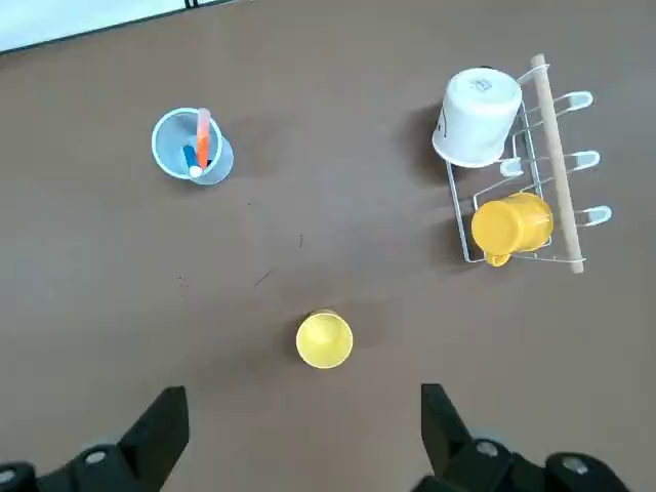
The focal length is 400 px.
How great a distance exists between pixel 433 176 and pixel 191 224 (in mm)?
378

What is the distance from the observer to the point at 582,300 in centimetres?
62.2

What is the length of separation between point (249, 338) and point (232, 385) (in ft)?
0.263

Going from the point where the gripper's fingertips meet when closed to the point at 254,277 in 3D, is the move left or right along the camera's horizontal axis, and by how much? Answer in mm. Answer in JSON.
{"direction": "left", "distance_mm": 106}

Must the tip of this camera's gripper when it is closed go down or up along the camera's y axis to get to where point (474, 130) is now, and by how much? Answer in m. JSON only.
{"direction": "up", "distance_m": 0.192}

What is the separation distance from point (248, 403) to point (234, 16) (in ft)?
1.949

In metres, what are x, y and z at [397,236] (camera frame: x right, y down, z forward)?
(0.104, -0.018, 0.613)

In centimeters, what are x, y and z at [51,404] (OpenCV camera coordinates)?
(-43.4, 24.5, 61.5)

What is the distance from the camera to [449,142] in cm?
49.8

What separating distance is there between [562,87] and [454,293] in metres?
0.358

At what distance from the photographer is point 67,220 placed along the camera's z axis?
603mm

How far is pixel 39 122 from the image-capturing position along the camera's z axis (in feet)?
1.958

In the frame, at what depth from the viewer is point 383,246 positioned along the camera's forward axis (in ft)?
2.012

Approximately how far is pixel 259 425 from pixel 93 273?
13.81 inches

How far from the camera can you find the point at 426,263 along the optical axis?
61.5 cm

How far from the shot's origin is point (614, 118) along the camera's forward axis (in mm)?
610

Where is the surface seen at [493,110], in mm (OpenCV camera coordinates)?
(184, -154, 442)

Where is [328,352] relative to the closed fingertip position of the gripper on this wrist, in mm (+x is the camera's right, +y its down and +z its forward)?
(7, 96, 419)

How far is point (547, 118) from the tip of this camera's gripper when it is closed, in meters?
0.428

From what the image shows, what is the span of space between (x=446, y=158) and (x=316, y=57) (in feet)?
0.846

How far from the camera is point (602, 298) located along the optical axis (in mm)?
622

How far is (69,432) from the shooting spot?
0.618 m
